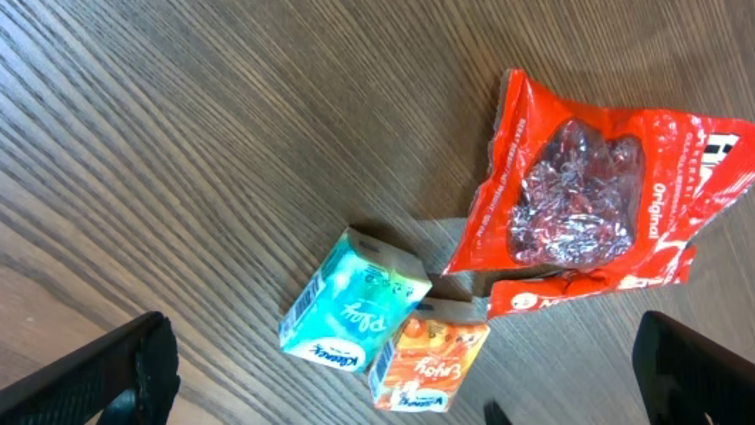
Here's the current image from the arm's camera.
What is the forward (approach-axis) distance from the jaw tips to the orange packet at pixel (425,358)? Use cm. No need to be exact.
Around 12 cm.
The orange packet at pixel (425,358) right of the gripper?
Yes.
